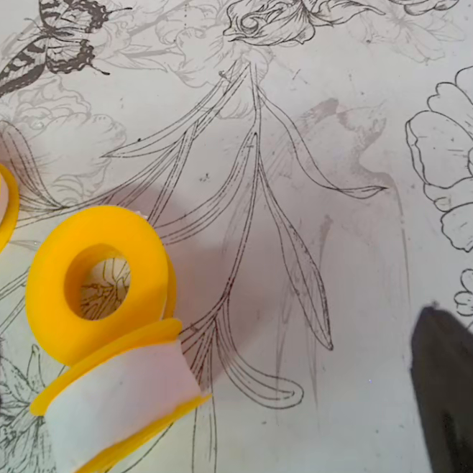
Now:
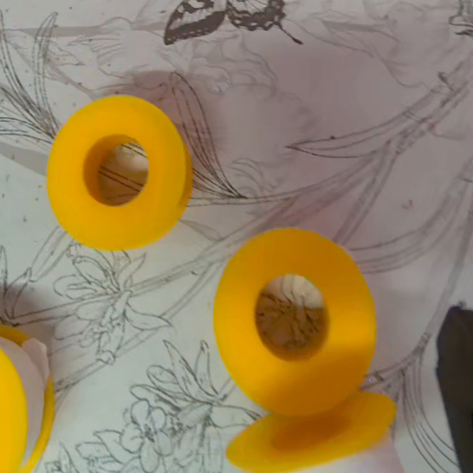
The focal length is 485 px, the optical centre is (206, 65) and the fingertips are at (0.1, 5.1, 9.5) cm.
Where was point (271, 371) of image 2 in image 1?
[79, 333]
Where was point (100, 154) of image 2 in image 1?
out of view
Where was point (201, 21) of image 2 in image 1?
[24, 75]
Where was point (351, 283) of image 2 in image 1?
[144, 237]
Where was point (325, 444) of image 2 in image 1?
[103, 351]
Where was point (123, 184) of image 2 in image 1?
out of view
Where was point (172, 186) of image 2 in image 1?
out of view
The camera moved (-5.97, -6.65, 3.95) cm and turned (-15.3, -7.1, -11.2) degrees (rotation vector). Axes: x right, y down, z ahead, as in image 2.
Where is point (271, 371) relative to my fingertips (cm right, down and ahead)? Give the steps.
Match in image 1: (79, 333)
Lens distortion: small
With the camera's turn undone = (79, 333) rotated by (15.3, 7.1, 11.2) degrees = (118, 159)
Parallax in y = 159 - 371 = -212 px
Pixels from centre = 159 - 65 = 94 px
Depth = (focal length * move down - pixels from centre * move ahead) / parallax = (485 * (-6.65) - 94 * 3.95) / (-212) = (-3225.25 - 371.3) / (-212) = -3596.55 / (-212) = 17.0 cm
Right of the camera ≈ 2.3 cm
Down from the camera ≈ 10.0 cm
Offset = (right, down, depth) - fingertips = (2.3, 10.0, 17.0) - (0.1, 5.1, 9.5) = (2.2, 4.9, 7.5) cm
If I closed now, would that point be between the fingertips? no
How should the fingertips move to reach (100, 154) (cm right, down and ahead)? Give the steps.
Match in image 1: out of view, so can't triangulate
Depth by eye ≈ 21.2 cm
Right of the camera ≈ -4.6 cm
Down from the camera ≈ 3.6 cm
Offset = (right, down, depth) - fingertips = (-4.6, 3.6, 21.2) - (0.1, 5.1, 9.5) = (-4.7, -1.5, 11.7) cm
If I closed now, would that point be between the fingertips? no
